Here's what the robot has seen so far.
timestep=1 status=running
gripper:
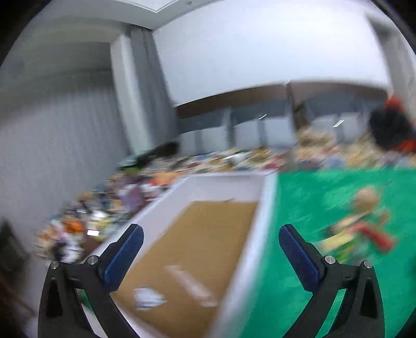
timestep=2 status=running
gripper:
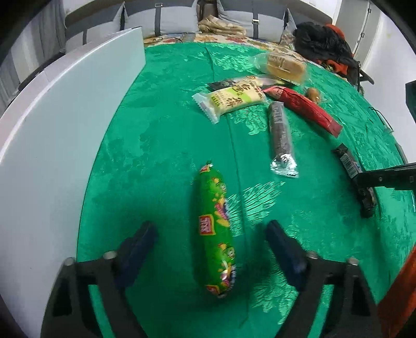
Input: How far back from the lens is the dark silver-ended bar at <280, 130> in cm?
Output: Around 16.5 centimetres
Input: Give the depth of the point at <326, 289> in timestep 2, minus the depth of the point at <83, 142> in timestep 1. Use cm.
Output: -201.5 centimetres
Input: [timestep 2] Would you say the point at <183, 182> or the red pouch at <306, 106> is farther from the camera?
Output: The red pouch at <306, 106>
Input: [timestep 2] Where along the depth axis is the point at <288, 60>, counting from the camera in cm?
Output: Around 20.2 centimetres
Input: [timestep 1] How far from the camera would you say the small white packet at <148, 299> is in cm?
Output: Around 24.5 centimetres
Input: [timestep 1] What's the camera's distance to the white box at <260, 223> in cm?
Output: Around 27.0 centimetres
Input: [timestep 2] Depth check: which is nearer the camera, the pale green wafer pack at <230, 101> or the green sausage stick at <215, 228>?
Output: The green sausage stick
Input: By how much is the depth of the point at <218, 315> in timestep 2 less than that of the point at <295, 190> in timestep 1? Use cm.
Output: 41.5 centimetres
